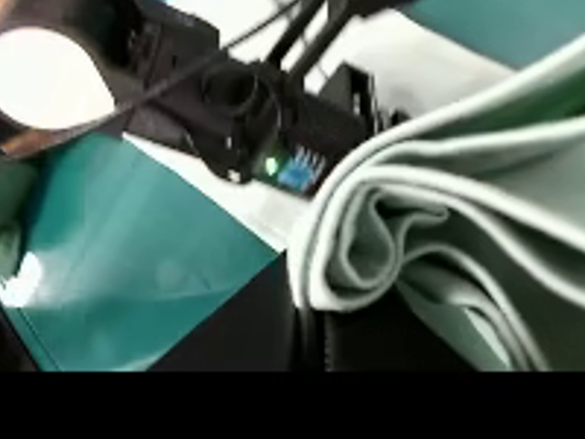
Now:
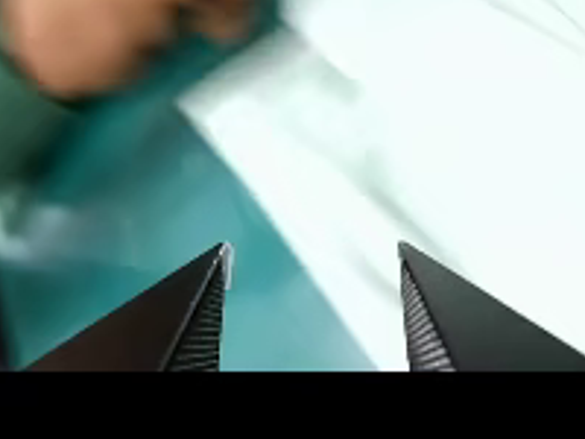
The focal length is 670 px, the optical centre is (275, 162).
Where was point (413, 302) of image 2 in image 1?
on the gripper
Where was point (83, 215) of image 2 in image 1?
[70, 244]
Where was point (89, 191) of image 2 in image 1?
[71, 226]
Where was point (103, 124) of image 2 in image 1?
[72, 175]
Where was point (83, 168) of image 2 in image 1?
[63, 211]
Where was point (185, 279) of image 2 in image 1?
on the gripper
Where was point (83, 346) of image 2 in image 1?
on the gripper
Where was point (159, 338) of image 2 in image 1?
on the gripper
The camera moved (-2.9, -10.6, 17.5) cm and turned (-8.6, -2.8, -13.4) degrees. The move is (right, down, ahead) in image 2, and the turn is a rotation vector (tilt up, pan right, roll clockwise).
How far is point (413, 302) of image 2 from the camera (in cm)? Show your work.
In image 1: it moves with the camera, so can't triangulate
Depth ≈ 14.6 cm
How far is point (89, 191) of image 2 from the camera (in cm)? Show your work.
In image 1: (71, 226)
Lens distortion: small
With the camera's turn undone = (71, 226) rotated by (8.6, 2.8, 13.4) degrees = (108, 81)
Shift in y = 81 - 191 = -110 px
Pixels from centre = 81 - 162 = -81 px
Depth = (focal length × move down - pixels from centre × move ahead) / shift = (670 × (-10.6) - (-81) × 17.5) / (-110) = (-7102 - (-1417.5)) / (-110) = -5684.5 / (-110) = 51.7 cm
